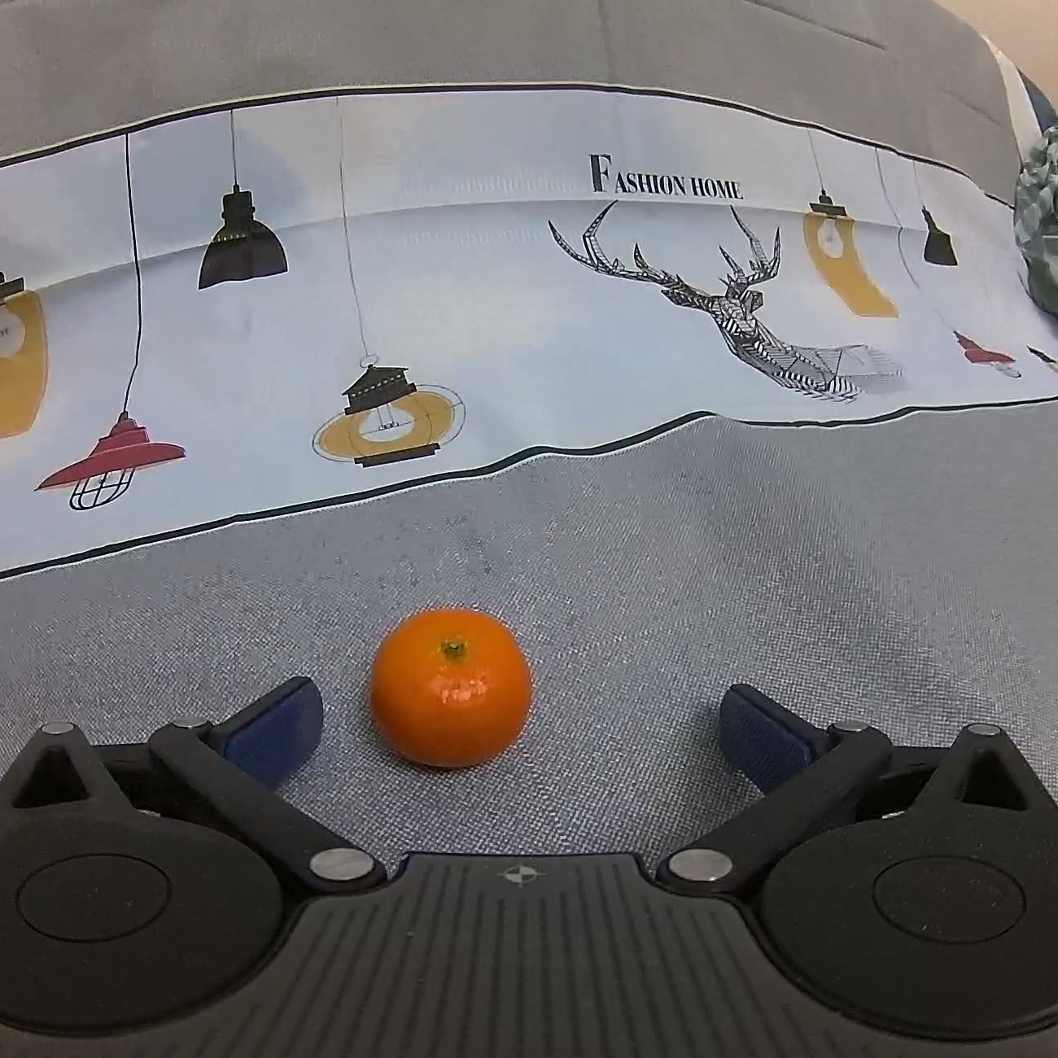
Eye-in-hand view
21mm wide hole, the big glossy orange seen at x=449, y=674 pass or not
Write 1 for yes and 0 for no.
0

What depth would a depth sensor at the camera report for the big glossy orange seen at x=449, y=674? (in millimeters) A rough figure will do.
around 129mm

